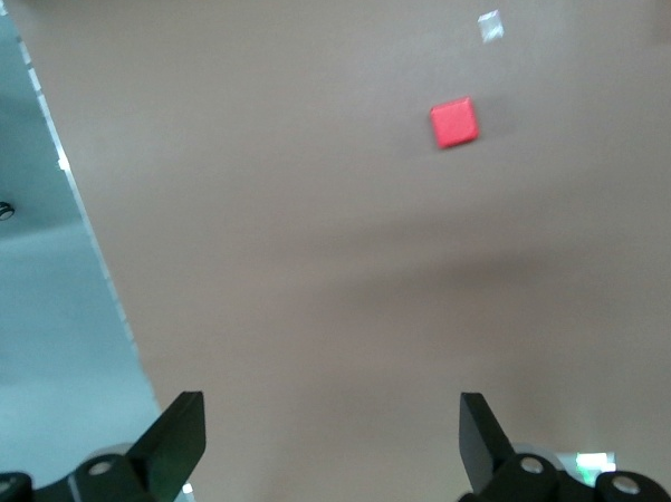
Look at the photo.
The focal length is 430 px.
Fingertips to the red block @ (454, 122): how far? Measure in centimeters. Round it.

42 cm, roughly.

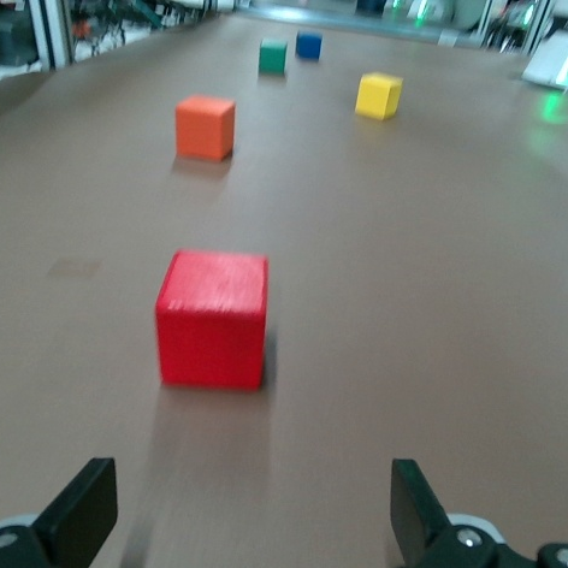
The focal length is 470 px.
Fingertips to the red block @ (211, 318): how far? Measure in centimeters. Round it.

7 cm, roughly.

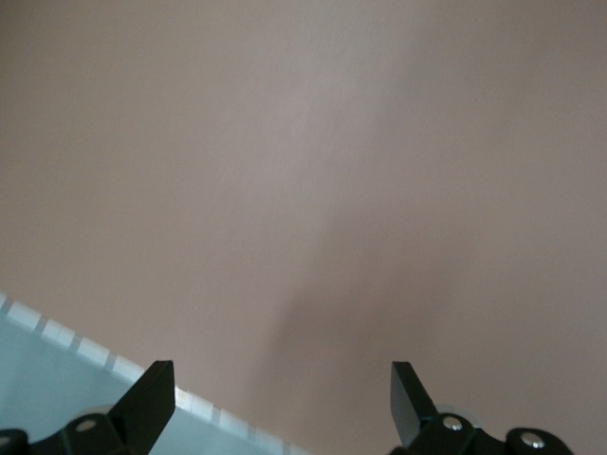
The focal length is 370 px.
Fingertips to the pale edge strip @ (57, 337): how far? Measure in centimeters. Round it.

30 cm, roughly.

